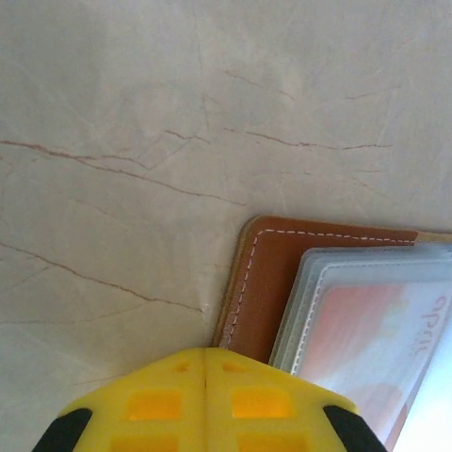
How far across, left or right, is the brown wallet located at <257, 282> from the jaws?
right 0.012 metres

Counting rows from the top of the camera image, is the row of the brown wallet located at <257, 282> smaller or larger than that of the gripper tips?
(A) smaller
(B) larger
A

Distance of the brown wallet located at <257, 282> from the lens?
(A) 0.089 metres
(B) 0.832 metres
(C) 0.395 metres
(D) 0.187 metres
A

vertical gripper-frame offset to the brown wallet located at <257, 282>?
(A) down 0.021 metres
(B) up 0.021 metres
B

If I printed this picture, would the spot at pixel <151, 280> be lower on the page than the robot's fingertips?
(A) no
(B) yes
A

